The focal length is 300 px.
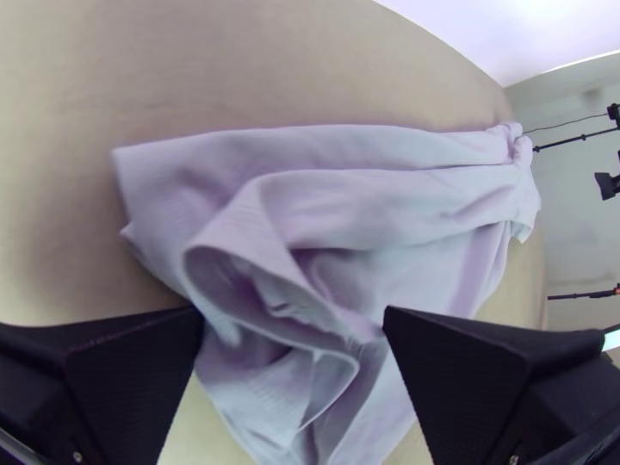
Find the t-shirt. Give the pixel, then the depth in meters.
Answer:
(386, 198), 0.150 meters

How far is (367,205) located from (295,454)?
0.13m

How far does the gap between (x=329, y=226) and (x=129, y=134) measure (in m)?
0.09

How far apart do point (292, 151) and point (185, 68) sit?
0.07 metres

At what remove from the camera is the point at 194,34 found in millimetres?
119

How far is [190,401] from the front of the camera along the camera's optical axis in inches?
3.97

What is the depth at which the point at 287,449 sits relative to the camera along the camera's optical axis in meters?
0.11

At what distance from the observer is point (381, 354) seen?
136 millimetres

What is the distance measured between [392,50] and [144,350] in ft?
0.96

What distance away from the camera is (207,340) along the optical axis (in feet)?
0.32

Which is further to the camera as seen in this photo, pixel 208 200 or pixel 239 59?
pixel 239 59

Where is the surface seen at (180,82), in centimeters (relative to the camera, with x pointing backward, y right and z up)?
(-11.4, -5.8, 6.9)

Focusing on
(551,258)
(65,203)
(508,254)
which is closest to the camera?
(65,203)

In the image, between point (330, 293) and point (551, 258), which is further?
point (551, 258)

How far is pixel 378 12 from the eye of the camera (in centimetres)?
23.8

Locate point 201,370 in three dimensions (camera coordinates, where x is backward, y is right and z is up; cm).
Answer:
(-9.3, -3.8, -5.0)

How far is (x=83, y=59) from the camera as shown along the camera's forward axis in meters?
0.08

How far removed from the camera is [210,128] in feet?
0.40
